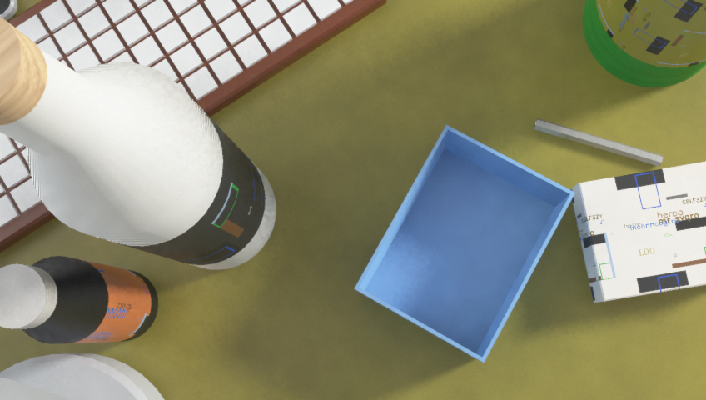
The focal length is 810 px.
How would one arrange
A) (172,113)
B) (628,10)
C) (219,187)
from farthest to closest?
1. (628,10)
2. (219,187)
3. (172,113)

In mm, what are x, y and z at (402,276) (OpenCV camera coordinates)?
(31, 48, 510)

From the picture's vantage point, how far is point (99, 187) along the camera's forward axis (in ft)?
1.011

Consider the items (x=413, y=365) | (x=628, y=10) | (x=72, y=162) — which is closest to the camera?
(x=72, y=162)

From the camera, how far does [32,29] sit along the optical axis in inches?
21.23

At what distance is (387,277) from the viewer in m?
0.511

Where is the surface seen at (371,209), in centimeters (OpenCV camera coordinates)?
(1.2, 0.6, 52.1)

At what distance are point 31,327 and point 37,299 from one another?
0.020 meters

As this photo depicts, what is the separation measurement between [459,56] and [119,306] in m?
0.264

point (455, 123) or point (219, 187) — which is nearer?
point (219, 187)

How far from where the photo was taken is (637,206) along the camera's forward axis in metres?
0.482

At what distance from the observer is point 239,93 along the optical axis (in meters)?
0.530

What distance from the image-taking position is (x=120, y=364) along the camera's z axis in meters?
0.503

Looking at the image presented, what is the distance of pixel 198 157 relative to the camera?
33.9cm

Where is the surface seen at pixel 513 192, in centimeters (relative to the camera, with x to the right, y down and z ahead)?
(10.1, -0.5, 51.3)

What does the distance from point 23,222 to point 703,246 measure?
1.374 ft

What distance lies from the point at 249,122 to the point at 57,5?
0.150m

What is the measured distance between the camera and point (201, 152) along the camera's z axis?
1.120 ft

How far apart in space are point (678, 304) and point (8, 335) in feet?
1.390

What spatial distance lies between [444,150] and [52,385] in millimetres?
278

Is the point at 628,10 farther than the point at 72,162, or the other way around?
the point at 628,10

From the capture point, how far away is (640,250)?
478mm

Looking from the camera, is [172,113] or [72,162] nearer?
[72,162]
